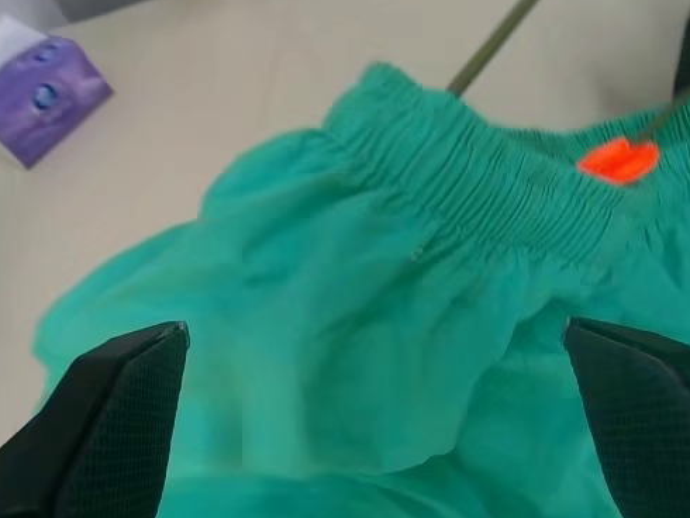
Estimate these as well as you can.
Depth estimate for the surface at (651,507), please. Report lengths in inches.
3.0 in

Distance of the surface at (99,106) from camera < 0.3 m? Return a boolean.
false

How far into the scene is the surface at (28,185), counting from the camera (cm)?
51.3 cm

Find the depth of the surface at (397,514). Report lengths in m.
0.190 m

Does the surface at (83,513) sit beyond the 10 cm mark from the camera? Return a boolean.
false

